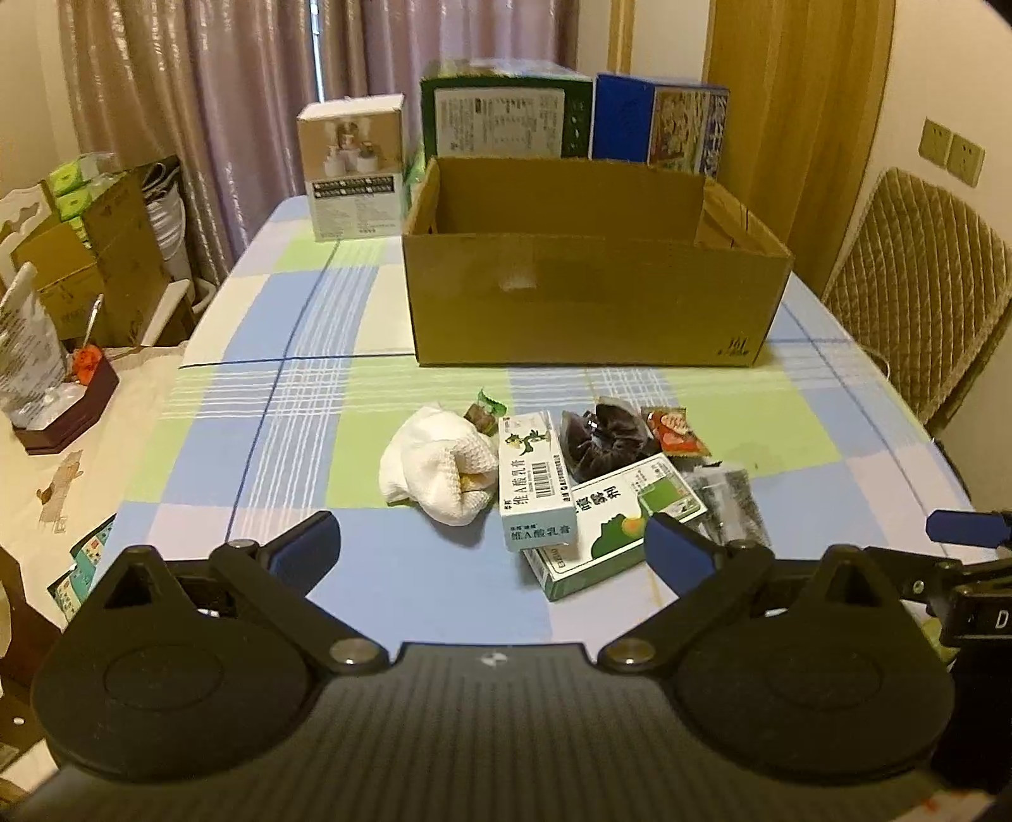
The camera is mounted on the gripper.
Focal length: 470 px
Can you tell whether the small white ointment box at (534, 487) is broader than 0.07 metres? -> No.
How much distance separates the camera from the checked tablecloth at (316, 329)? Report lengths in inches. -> 18.5 inches.
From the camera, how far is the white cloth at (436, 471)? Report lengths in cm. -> 28.1 centimetres.
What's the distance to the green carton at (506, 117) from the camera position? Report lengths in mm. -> 485 millimetres.
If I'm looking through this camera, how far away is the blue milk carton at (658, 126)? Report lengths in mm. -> 523 millimetres.
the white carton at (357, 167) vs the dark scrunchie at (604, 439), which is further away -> The white carton.
